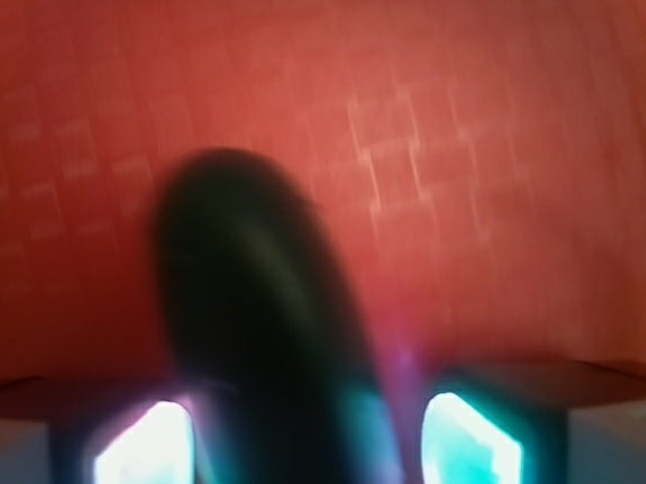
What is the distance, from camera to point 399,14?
73 mm

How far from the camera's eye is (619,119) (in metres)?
0.074

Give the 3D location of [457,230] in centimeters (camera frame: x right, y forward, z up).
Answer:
(2.7, 7.6, 0.2)

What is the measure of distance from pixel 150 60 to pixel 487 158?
0.228 feet

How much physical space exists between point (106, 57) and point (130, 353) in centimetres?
6.1

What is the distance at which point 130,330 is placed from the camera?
7.5cm

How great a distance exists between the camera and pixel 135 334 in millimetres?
75

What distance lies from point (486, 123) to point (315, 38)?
37mm

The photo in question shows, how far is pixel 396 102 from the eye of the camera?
74mm

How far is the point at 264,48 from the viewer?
7.3 centimetres

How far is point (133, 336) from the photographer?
0.244 feet

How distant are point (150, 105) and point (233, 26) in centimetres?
2.3

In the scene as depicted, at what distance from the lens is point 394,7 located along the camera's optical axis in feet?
0.240

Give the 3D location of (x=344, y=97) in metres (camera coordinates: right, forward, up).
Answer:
(0.004, 0.074, 0.028)

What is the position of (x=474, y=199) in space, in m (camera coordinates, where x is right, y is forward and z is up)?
(0.030, 0.076, 0.008)

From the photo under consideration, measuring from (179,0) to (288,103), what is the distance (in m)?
0.030

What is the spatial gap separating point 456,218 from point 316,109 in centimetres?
3.5

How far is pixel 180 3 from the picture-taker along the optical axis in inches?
2.81
